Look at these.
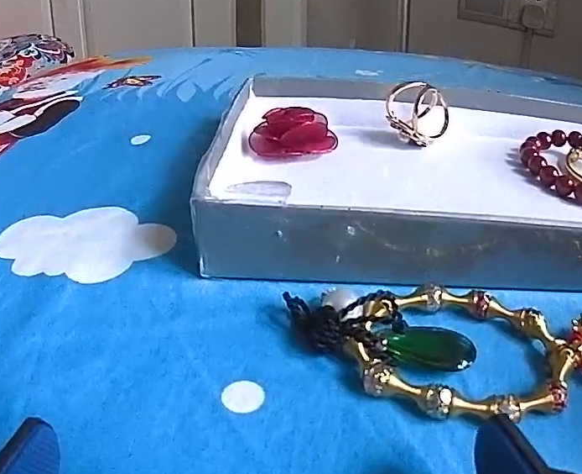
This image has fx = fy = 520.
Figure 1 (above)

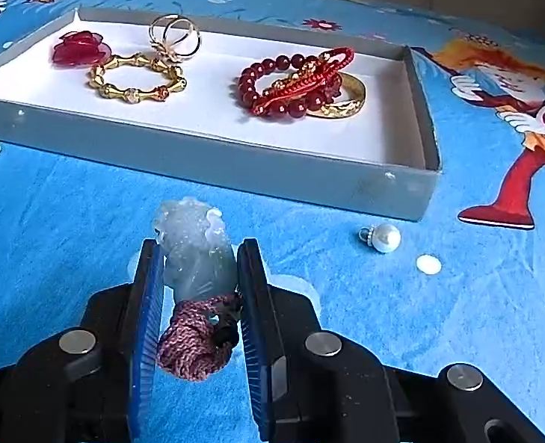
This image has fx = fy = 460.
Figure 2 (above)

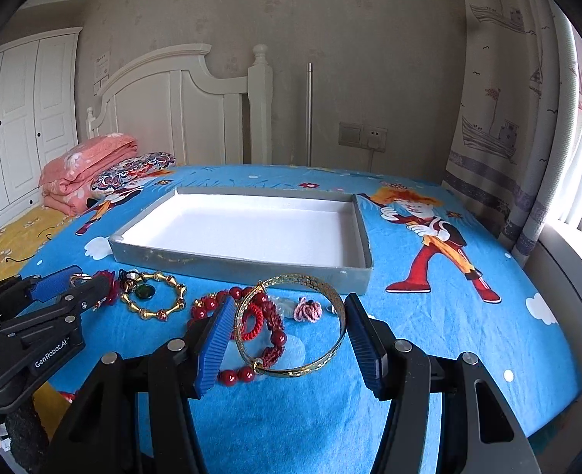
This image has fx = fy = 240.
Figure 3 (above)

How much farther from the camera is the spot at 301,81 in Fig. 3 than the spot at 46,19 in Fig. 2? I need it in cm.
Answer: 33.8 cm
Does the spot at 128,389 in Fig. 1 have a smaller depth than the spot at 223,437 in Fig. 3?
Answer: no
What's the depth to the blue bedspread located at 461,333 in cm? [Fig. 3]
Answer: 15.8 cm
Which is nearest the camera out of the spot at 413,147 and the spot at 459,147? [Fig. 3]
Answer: the spot at 459,147
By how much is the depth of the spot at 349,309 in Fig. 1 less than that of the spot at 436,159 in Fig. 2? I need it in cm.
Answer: 7.0 cm
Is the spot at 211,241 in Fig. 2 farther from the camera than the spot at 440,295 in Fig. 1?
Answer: no
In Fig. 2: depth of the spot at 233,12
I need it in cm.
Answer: 45.4 cm
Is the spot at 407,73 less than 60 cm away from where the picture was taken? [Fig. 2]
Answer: yes
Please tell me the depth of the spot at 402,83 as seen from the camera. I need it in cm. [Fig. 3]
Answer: 63.4 cm
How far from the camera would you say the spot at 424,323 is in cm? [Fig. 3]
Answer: 17.4 cm
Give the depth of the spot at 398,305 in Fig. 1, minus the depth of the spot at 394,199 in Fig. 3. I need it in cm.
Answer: -23.3 cm
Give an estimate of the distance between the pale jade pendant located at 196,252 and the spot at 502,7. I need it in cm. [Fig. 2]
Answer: 87.4 cm
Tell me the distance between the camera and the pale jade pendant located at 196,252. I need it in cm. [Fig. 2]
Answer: 11.9 cm
